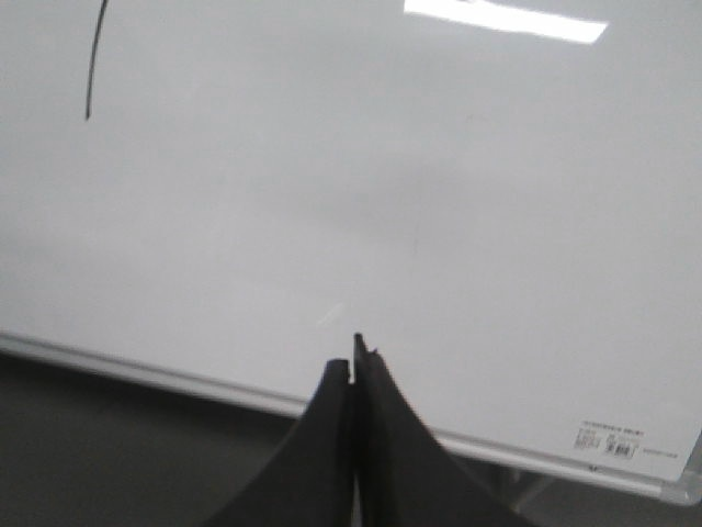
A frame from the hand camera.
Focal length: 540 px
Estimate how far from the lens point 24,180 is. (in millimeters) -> It's 429 millimeters away.
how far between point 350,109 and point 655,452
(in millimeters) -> Estimated: 352 millimeters.
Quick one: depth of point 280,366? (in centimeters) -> Point 280,366 sits about 45.3 centimeters away.
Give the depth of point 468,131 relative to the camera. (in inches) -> Depth: 14.2 inches.
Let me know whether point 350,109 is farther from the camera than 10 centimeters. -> Yes
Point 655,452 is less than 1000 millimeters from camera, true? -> Yes
